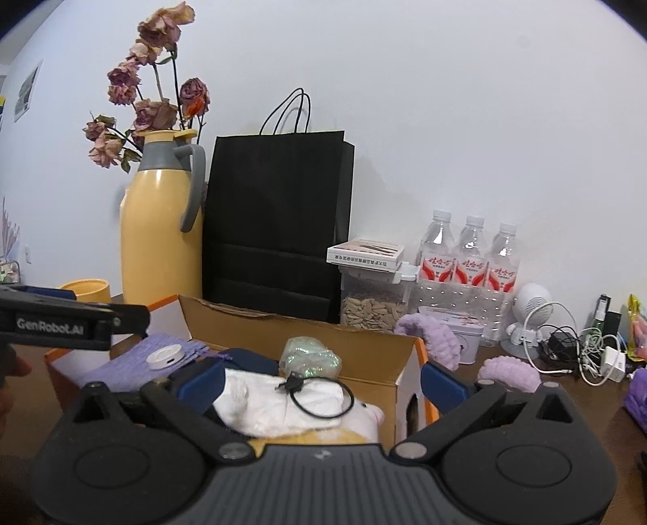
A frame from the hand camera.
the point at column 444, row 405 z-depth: 0.108 meters.
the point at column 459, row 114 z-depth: 0.444 meters.
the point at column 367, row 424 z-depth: 0.206 meters.
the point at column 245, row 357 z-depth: 0.314 meters.
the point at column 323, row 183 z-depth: 0.431 meters.
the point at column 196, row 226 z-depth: 0.414 meters.
